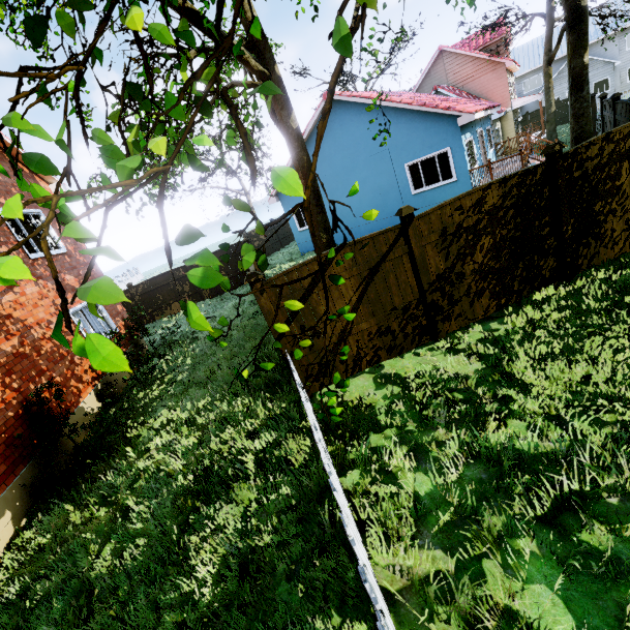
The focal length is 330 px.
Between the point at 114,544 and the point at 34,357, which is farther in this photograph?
the point at 34,357

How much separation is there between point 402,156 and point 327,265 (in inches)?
473

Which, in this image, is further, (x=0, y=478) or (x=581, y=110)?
(x=581, y=110)

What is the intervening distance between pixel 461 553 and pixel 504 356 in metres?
3.21

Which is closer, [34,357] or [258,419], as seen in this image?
[258,419]

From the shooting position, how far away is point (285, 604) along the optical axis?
3.16m

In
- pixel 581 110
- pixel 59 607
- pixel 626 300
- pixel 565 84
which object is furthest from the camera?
pixel 565 84

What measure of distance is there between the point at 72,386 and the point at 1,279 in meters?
9.20

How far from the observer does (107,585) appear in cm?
401

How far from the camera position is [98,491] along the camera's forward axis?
577cm

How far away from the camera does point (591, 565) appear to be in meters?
2.64

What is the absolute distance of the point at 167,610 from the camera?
350cm

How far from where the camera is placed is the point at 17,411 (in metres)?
6.49

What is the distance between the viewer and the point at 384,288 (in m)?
5.99

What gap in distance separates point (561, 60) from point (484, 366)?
4996 cm

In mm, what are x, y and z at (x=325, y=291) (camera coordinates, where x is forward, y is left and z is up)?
(2463, -76, 175)

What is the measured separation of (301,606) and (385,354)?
4108 millimetres

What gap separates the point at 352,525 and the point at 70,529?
4756 mm

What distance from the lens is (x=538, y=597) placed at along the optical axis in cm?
258

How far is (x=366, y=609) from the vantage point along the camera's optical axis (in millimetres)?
2824

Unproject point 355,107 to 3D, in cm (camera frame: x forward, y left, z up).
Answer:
(1512, -183, 944)

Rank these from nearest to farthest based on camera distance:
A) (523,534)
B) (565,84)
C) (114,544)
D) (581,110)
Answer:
(523,534) → (114,544) → (581,110) → (565,84)

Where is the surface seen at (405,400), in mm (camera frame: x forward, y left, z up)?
(5173, -1402, -1343)
